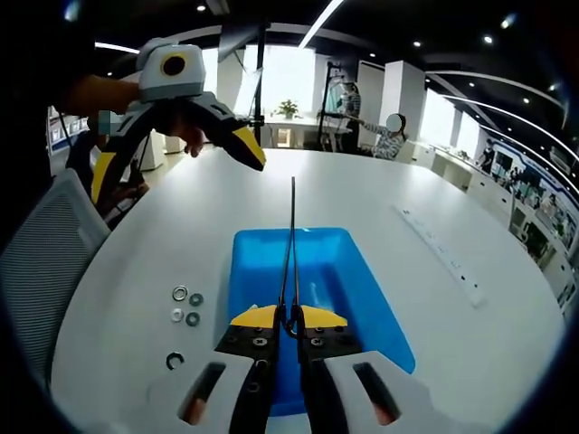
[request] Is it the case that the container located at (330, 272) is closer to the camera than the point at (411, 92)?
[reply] yes
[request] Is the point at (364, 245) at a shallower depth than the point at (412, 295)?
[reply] no
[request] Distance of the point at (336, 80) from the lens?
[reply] It's roughly 1475 mm from the lens.
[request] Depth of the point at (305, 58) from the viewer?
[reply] Somewhere near 2951 mm.
